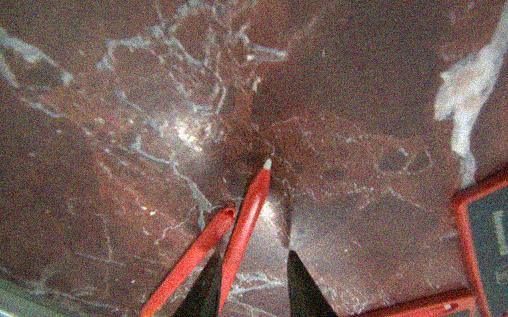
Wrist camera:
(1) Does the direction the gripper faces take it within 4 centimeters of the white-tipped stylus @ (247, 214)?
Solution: Yep
